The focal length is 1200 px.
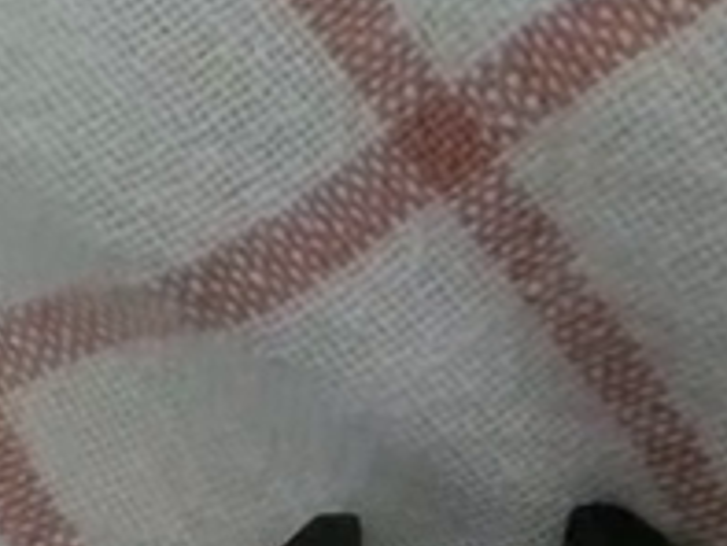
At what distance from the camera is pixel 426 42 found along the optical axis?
0.098 meters

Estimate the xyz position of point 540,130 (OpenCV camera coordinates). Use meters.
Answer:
(0.014, -0.011, 0.098)

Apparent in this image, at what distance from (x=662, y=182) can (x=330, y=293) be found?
0.029 metres

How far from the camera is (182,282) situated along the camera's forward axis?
0.106 m

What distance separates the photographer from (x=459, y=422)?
0.343 feet

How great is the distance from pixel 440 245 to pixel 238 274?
18 mm

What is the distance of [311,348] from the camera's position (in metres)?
0.105

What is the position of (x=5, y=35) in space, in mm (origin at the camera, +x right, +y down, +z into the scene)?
(-31, -20, 104)

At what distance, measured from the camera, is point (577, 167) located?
0.098 m

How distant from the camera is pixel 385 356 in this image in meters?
0.104

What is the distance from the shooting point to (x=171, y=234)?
4.14 inches

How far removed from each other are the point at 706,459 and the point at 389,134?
1.53 inches

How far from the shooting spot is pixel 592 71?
0.097 m

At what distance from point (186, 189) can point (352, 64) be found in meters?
0.018

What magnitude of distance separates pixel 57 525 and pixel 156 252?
2.9cm

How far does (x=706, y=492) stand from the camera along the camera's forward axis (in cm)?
10.2

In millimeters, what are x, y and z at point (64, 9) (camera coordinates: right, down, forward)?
(-25, -22, 102)
